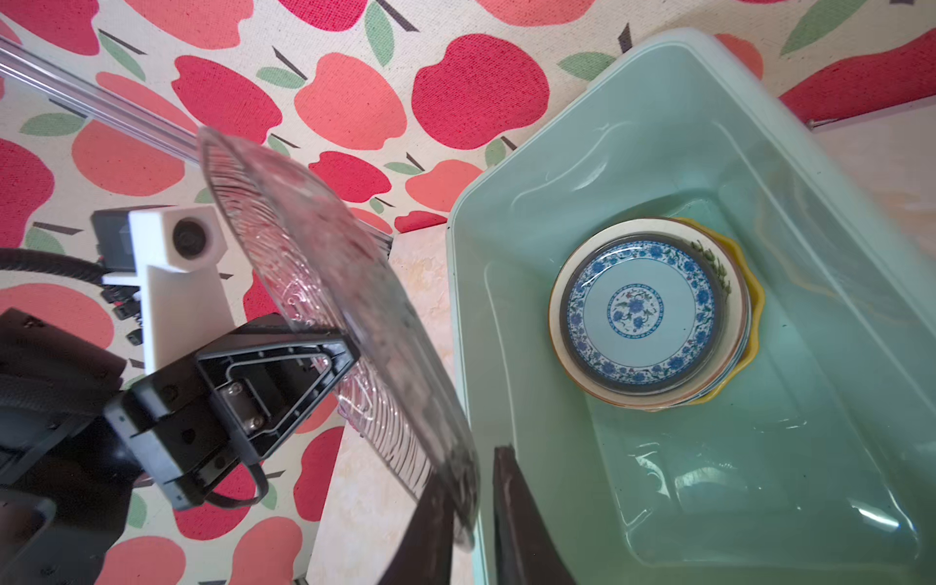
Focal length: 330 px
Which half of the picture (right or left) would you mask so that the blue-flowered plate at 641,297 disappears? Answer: Right
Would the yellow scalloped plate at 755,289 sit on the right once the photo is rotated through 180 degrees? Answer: No
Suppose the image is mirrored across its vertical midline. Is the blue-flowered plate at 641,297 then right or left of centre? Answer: Left
